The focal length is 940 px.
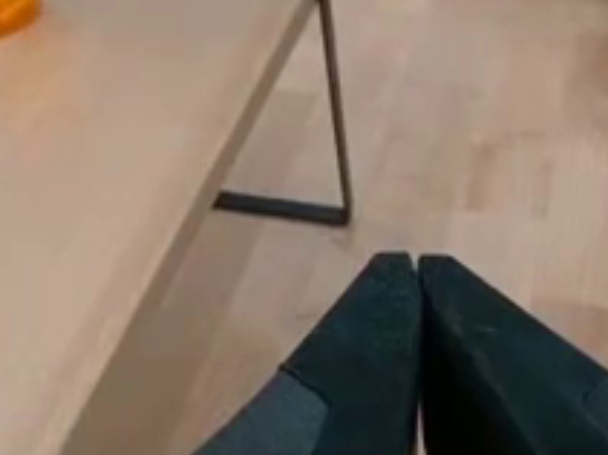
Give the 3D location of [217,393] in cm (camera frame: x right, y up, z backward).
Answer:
(-3.8, -7.2, -41.9)

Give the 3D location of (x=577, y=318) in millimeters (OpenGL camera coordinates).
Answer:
(124, -41, -422)

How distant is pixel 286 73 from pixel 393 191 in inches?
4.88

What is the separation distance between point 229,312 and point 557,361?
0.38 meters

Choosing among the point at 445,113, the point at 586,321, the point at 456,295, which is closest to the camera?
the point at 456,295

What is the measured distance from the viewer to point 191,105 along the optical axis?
0.33 metres

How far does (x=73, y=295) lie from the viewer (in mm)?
272

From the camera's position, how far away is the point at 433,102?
0.54 meters

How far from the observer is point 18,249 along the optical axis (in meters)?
0.29

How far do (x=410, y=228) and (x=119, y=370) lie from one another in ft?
0.78

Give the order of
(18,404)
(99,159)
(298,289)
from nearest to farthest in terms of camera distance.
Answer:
(18,404)
(99,159)
(298,289)

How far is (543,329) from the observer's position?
8.6 cm

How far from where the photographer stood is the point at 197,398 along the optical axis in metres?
0.42

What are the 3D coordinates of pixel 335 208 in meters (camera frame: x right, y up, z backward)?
(0.017, 0.010, -0.482)

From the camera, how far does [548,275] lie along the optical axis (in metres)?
0.44

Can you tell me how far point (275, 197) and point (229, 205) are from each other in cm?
2.5

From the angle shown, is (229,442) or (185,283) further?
(185,283)

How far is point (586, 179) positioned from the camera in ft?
1.58

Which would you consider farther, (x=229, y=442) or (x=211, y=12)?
(x=211, y=12)

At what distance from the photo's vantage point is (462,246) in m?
0.46

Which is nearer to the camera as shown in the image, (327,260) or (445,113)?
(327,260)

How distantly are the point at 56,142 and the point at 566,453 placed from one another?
28.0 cm

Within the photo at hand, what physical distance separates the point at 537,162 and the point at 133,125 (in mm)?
250
